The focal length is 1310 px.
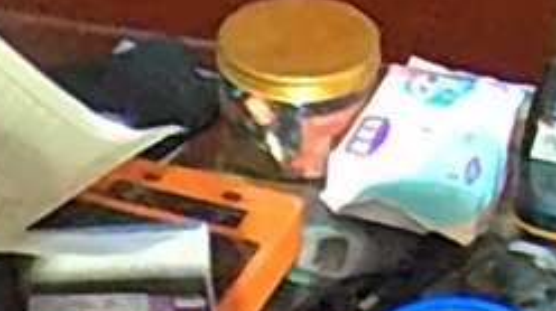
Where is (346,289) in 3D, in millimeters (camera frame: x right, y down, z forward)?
(33, 64, 626)

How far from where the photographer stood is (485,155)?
2.091ft

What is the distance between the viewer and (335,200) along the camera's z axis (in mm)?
647

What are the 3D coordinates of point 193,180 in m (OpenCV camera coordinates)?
(-0.040, 0.012, 0.632)

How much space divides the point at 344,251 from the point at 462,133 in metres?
0.083

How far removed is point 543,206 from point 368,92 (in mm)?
114

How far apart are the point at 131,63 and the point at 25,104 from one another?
12.8 centimetres

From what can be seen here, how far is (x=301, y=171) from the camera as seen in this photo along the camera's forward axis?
701mm

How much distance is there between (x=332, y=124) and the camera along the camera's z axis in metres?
0.683

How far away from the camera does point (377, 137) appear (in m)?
0.666

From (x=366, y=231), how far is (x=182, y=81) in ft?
0.561

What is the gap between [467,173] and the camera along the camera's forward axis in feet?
2.089

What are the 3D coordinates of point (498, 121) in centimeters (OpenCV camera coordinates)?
(11.1, -1.7, 65.1)

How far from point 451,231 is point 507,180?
45 mm

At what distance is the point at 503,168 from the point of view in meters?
0.641

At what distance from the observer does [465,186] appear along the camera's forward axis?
2.066 ft

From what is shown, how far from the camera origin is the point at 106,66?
0.798 metres
